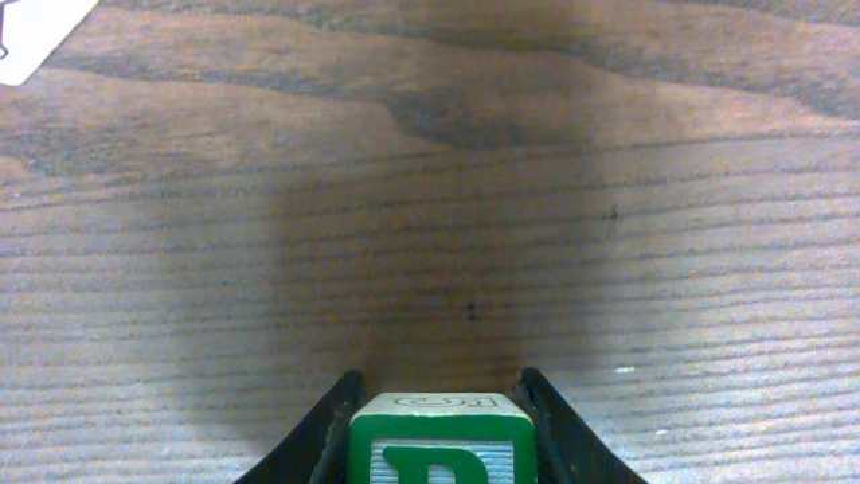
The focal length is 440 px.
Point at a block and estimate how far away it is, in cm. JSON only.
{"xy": [427, 437], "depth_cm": 7.0}
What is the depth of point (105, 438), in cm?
9.7
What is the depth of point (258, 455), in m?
0.099
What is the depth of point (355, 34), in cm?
9.3
